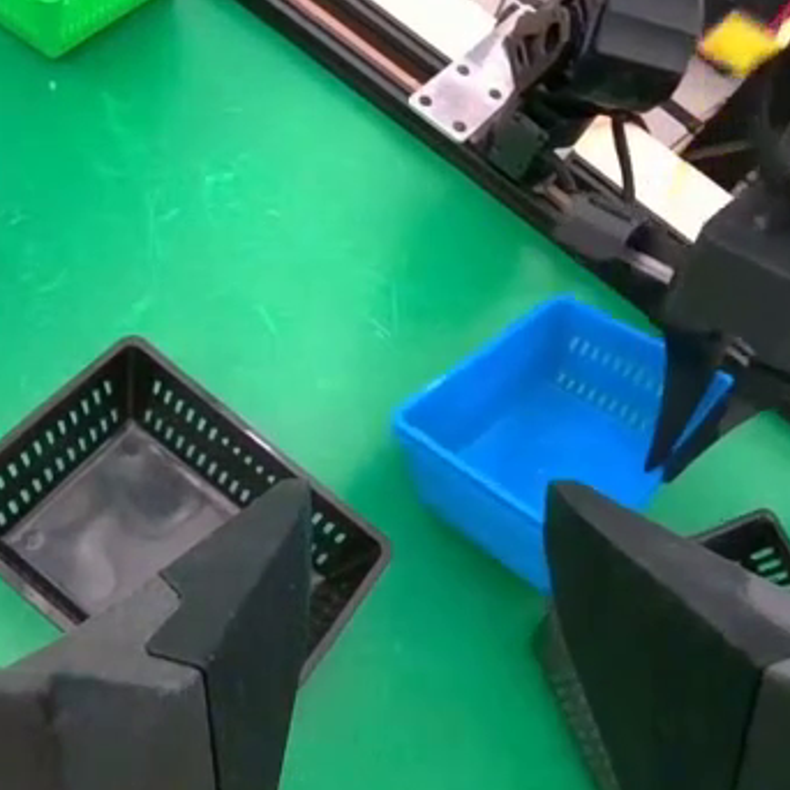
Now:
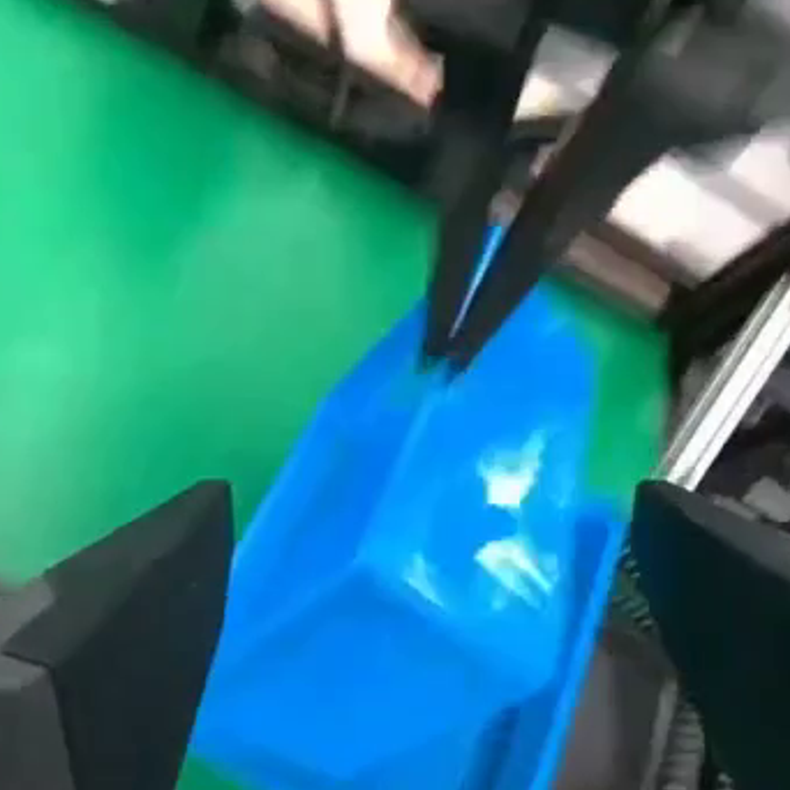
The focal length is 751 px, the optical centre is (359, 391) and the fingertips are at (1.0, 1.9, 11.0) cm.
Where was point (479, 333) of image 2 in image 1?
[689, 454]
